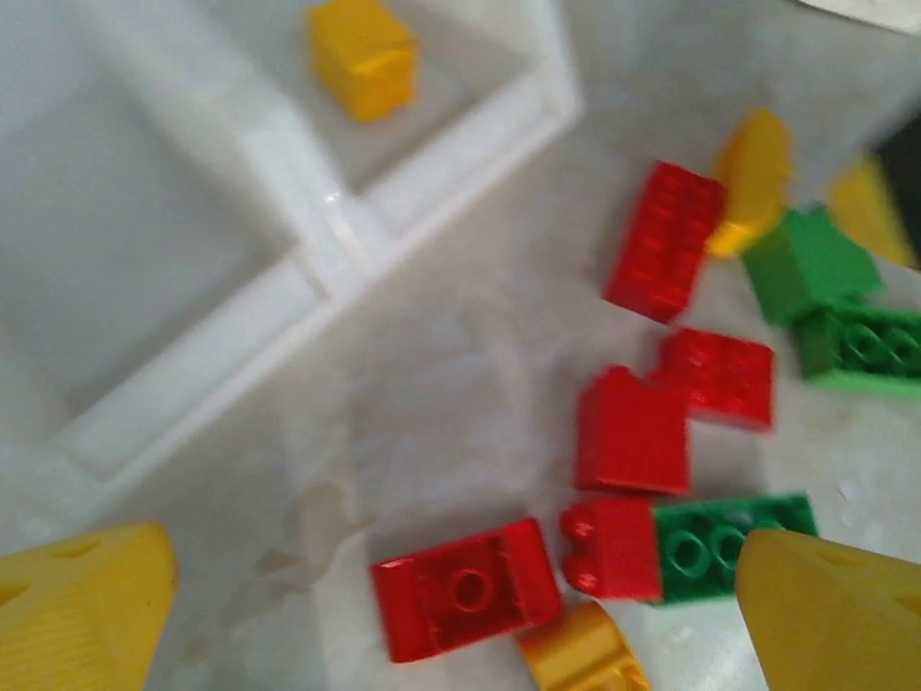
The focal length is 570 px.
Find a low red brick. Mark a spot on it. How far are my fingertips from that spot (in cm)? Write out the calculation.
Where the fingertips would meet: pixel (455, 556), depth: about 9.4 cm
Low red brick: pixel (468, 588), depth: about 18.6 cm
Forward = object depth - fingertip depth = 18.6 - 9.4 = 9.2 cm
Right of the fingertips: about 0.5 cm
Down from the fingertips: about 4.4 cm
Straight-line distance = sqrt(forward^2 + right^2 + down^2) = sqrt(9.2^2 + 0.5^2 + 4.4^2) = 10.2 cm
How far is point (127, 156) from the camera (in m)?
0.246
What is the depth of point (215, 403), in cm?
18.6
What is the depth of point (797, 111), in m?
0.284
